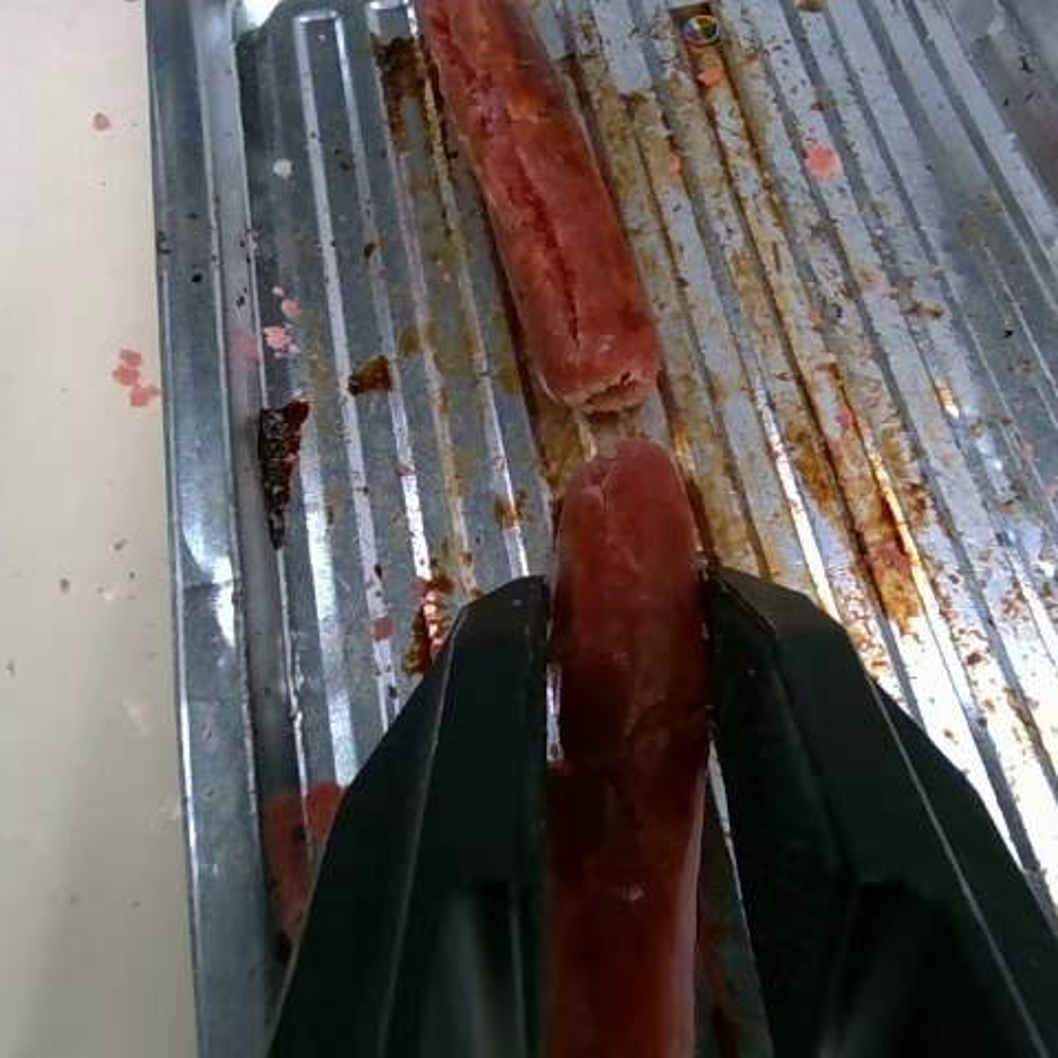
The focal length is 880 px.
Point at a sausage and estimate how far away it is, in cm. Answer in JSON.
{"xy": [622, 730], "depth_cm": 8.7}
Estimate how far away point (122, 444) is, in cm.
13.9
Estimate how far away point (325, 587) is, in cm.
12.1
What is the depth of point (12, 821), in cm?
11.9
